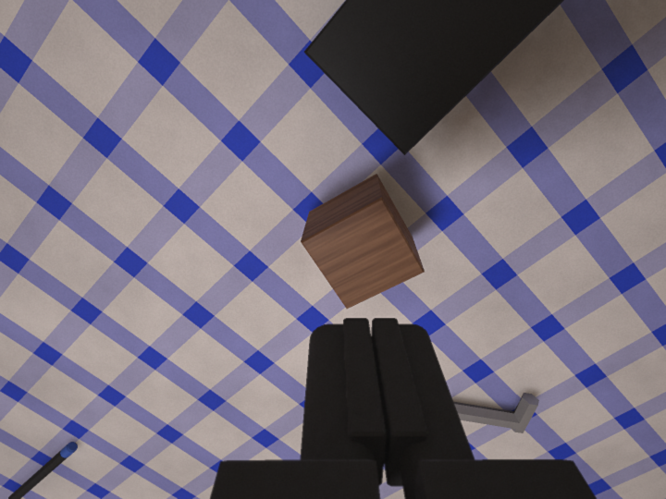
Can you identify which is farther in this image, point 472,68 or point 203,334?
point 203,334

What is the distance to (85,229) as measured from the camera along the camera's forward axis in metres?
0.199

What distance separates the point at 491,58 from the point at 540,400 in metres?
0.199

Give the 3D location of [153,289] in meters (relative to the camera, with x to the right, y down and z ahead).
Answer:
(-0.096, 0.022, 0.213)

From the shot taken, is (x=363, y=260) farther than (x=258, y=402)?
No

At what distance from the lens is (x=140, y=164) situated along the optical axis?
18.4cm

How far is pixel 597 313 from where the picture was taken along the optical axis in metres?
0.207

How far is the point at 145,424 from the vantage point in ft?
0.843

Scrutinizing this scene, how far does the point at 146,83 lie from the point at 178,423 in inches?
8.00

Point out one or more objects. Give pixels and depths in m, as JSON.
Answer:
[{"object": "pencil", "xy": [44, 470], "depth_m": 0.271}, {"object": "block", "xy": [361, 243], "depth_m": 0.156}, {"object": "hex key", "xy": [500, 415], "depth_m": 0.232}]

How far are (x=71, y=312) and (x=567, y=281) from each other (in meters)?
0.266

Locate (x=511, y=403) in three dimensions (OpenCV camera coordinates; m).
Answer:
(0.106, 0.092, 0.236)

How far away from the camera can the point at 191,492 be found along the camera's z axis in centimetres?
28.4

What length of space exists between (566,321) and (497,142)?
0.106 meters

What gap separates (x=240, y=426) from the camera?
0.254 m

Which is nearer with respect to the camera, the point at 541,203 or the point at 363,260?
the point at 363,260

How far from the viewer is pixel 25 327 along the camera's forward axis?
0.227m

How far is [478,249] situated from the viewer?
194 mm
